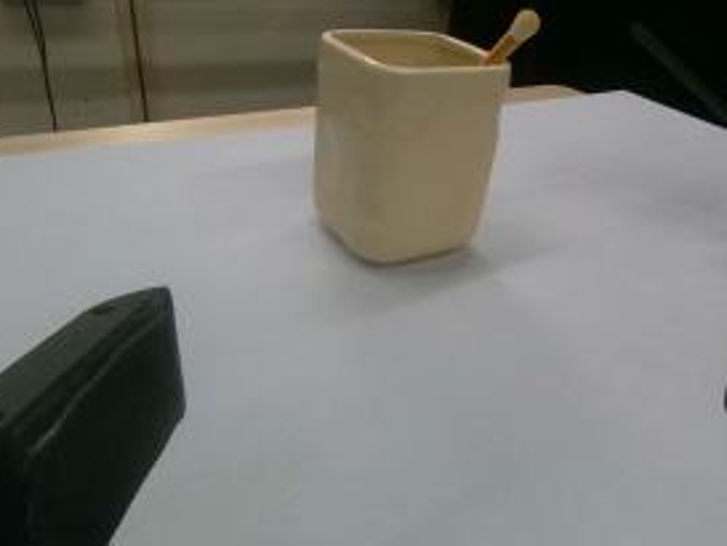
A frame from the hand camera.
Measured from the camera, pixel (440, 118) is 27.7 cm away.
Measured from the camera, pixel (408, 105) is 26.6 cm away.
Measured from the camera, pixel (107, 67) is 136.0 cm away.
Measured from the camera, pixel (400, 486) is 20.5 cm away.
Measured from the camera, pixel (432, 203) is 30.4 cm away.
